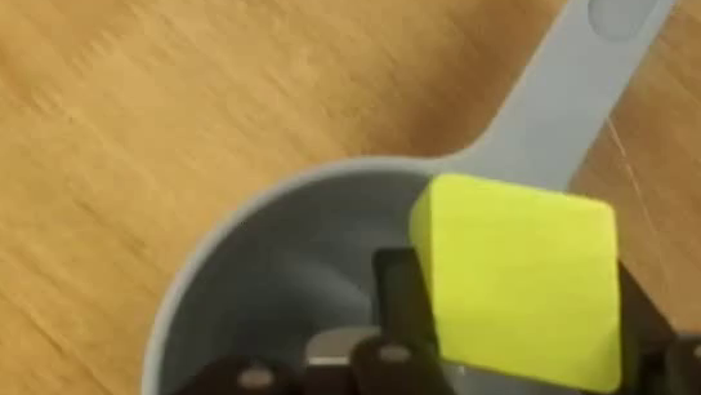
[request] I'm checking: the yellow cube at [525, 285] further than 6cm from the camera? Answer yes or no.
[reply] Yes
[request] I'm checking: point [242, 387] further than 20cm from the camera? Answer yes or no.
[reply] No
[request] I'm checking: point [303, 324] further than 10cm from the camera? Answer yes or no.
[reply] Yes
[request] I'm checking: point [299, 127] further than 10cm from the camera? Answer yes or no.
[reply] Yes
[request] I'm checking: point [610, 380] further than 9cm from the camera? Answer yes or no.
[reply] Yes
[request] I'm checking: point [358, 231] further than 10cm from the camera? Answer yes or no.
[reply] Yes
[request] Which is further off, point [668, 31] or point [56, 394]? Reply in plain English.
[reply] Point [668, 31], it's more distant.
